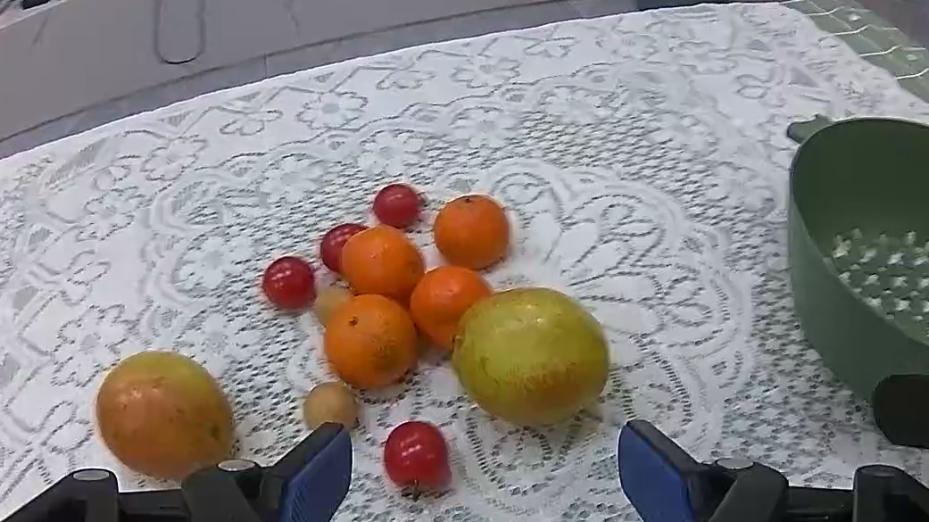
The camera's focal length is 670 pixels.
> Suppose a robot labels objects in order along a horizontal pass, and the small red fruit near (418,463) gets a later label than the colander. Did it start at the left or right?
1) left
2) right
2)
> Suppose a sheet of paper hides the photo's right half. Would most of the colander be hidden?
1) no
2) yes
2)
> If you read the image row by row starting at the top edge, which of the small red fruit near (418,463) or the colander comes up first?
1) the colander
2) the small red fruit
1)
